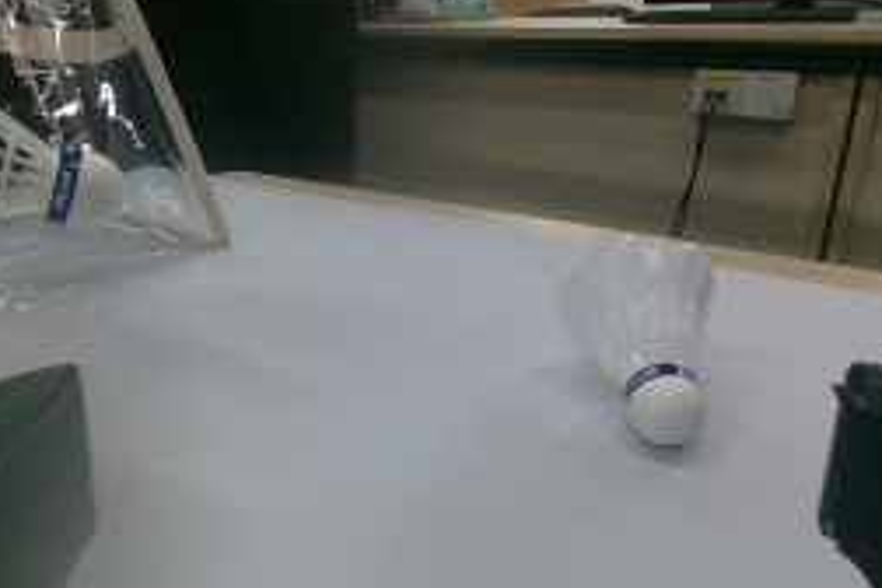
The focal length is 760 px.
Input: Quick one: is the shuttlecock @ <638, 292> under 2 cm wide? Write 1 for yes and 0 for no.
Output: 0
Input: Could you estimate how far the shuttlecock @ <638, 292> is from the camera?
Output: That's 28.8 cm.
